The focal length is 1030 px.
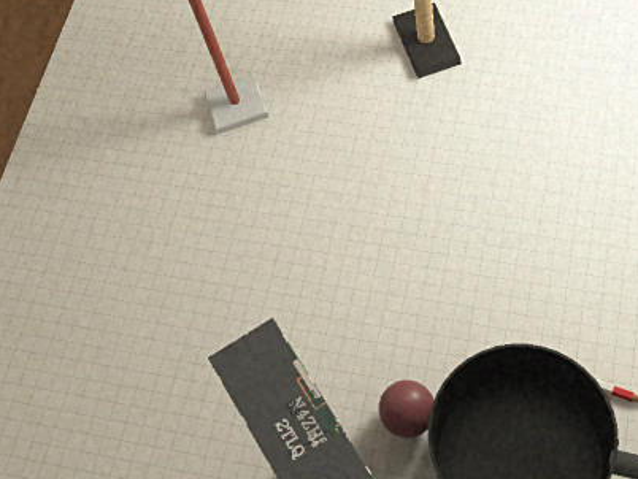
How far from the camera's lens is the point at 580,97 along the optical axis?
3.884ft

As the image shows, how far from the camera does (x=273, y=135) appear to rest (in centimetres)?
122.2

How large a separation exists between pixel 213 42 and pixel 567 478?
1.907ft

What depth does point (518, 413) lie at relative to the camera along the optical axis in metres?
1.035

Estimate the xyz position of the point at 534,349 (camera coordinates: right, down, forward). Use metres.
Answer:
(0.202, 0.104, 0.972)

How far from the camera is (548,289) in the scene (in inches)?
42.92

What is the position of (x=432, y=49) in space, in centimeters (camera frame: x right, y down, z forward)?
(13.6, -22.7, 122.4)

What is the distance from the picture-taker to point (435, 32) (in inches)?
48.59

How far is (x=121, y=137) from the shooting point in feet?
4.110

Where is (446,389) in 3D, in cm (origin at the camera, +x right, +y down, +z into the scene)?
(12.1, 14.1, 97.8)

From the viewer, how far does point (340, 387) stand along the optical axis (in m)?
1.078

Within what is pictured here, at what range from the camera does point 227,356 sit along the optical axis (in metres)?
0.756

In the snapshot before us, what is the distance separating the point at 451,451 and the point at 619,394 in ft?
0.577

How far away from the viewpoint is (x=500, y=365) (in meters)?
1.013
